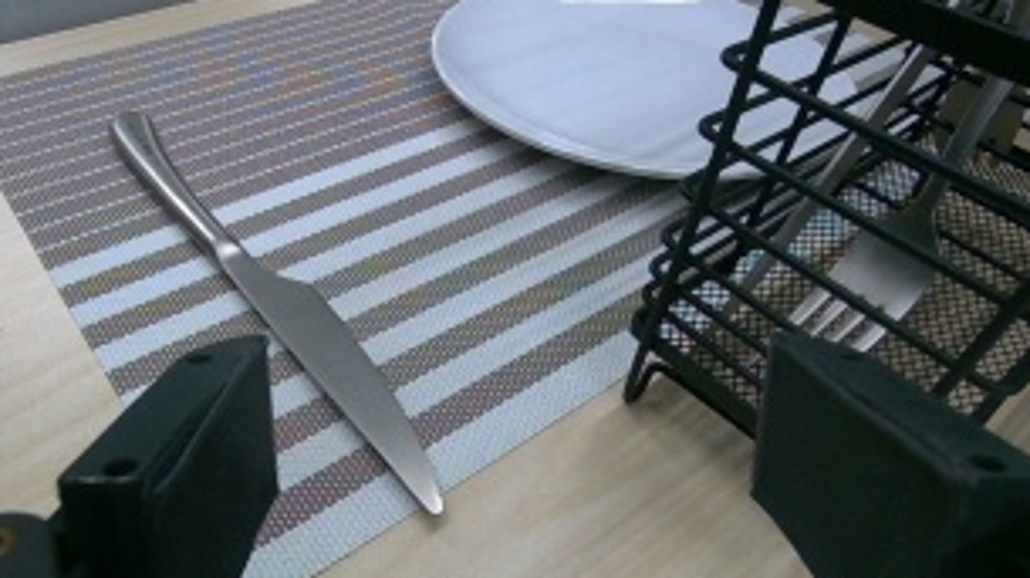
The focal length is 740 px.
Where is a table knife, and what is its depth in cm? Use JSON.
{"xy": [288, 322], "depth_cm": 23.4}
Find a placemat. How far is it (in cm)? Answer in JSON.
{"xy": [423, 180], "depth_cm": 30.2}
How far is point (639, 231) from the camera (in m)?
0.287
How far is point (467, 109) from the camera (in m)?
0.342
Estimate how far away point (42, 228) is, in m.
0.267
